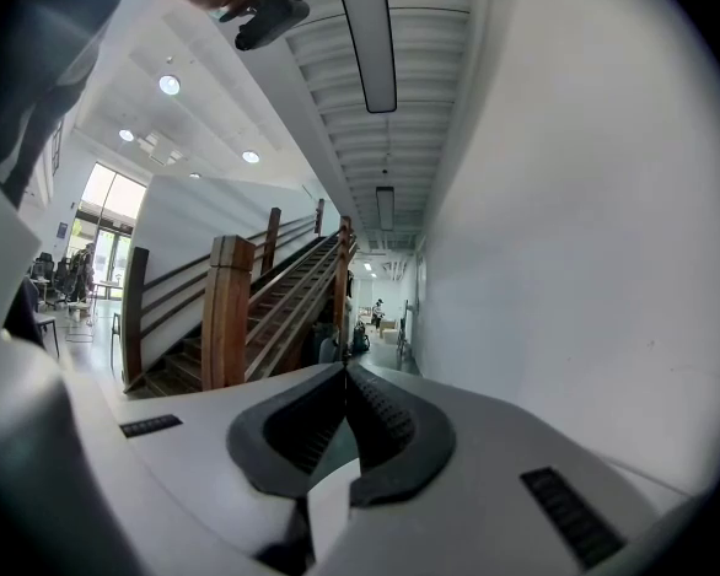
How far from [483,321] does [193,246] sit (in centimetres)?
319.9

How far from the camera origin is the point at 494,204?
775 millimetres

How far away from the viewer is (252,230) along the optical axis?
3083mm

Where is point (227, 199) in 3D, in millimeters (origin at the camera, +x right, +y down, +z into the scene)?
(-2136, -1430, 2405)

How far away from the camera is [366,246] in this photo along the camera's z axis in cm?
432.3

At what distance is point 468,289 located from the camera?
1.17 m

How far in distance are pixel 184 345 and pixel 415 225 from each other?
13.020 ft

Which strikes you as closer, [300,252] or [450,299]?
[450,299]

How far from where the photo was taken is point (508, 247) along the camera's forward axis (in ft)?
2.28

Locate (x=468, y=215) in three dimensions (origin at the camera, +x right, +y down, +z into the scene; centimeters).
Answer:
(75.6, -48.9, 113.9)

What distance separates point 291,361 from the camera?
5.907 ft

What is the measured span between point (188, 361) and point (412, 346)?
402.8cm

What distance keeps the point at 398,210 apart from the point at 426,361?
244.9 centimetres

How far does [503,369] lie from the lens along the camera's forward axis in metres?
0.67

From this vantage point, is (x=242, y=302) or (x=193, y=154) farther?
(x=193, y=154)

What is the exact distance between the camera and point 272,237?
3.52 meters

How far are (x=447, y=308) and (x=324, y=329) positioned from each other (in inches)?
53.62

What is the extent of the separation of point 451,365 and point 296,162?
3.39m

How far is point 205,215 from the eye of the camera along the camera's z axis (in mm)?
2072

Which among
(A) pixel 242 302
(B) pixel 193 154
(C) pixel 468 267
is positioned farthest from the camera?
(B) pixel 193 154

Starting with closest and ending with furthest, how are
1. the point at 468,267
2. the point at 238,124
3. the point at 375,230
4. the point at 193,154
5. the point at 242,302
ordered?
the point at 242,302 → the point at 468,267 → the point at 238,124 → the point at 193,154 → the point at 375,230

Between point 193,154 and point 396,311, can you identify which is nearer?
point 193,154

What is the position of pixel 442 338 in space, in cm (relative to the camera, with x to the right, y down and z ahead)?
(80.4, 49.1, 171.6)
